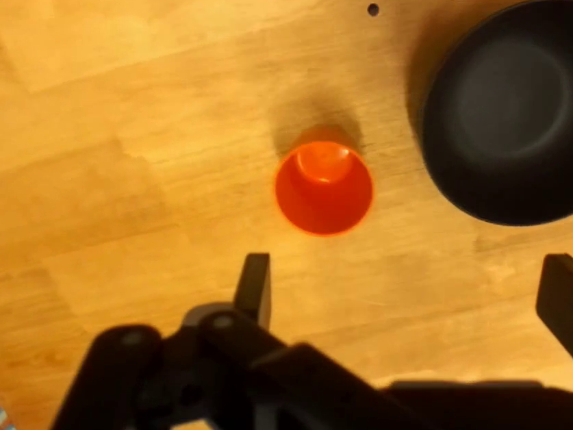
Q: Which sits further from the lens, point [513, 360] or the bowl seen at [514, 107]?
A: The more distant is point [513, 360].
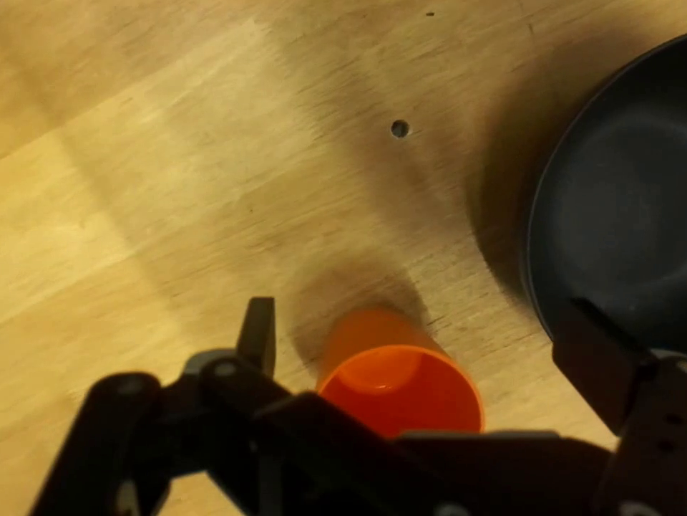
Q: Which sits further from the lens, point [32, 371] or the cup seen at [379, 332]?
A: The more distant is point [32, 371].
